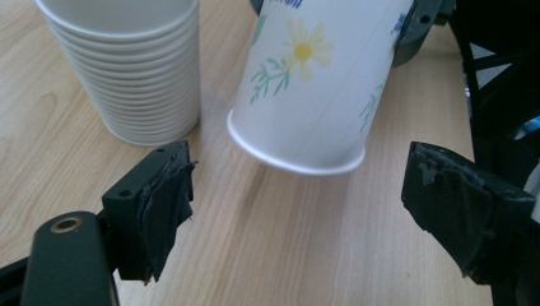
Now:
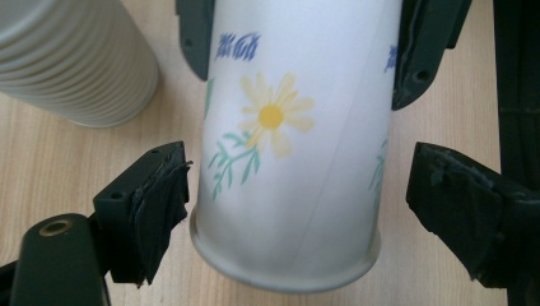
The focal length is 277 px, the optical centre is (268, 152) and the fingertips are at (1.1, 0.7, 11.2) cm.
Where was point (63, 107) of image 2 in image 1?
[116, 109]
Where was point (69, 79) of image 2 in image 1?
[138, 86]
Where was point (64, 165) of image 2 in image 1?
[89, 167]
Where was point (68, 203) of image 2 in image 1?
[78, 201]
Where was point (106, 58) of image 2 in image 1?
[176, 81]
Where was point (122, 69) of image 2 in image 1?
[181, 96]
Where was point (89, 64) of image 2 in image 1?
[163, 79]
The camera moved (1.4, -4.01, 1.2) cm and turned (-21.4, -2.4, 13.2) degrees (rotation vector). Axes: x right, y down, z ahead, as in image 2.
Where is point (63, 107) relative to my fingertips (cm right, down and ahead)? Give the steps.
Same point in image 1: (116, 109)
Lens distortion: small
Corrected for the turn = (116, 109) rotated by (21.4, 2.4, -13.2) degrees = (96, 35)
Shift in y = 35 - 107 = -72 px
Pixels from centre = 35 - 152 = -117 px
Depth = (focal length · move down - pixels from centre · move ahead) / shift = (277 · (-4.01) - (-117) · 1.2) / (-72) = (-1110.77 - (-140.4)) / (-72) = -970.37 / (-72) = 13.5 cm
Right of the camera ≈ -10.2 cm
Down from the camera ≈ -2.2 cm
Offset = (right, down, depth) - fingertips = (-10.2, -2.2, 13.5) - (1.1, 0.7, 11.2) = (-11.3, -2.9, 2.3) cm
Would the fingertips close on that exact spot? no
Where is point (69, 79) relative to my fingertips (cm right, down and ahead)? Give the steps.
Same point in image 1: (138, 86)
Lens distortion: small
Corrected for the turn = (138, 86) rotated by (21.4, 2.4, -13.2) degrees = (107, 1)
Shift in y = 1 - 79 = -78 px
Pixels from centre = 1 - 152 = -151 px
Depth = (focal length · move down - pixels from centre · move ahead) / shift = (277 · (-4.01) - (-151) · 1.2) / (-78) = (-1110.77 - (-181.2)) / (-78) = -929.57 / (-78) = 11.9 cm
Right of the camera ≈ -8.7 cm
Down from the camera ≈ -3.2 cm
Offset = (right, down, depth) - fingertips = (-8.7, -3.2, 11.9) - (1.1, 0.7, 11.2) = (-9.8, -3.9, 0.7) cm
Would the fingertips close on that exact spot? no
